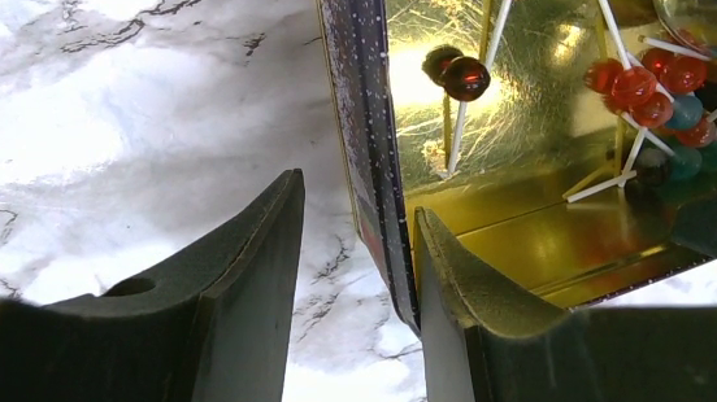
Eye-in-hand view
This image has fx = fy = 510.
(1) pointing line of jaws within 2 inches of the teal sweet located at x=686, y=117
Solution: no
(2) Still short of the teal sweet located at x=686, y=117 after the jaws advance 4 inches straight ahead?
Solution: no
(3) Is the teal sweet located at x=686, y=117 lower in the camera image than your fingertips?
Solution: no
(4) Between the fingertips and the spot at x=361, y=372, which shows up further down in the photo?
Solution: the spot at x=361, y=372
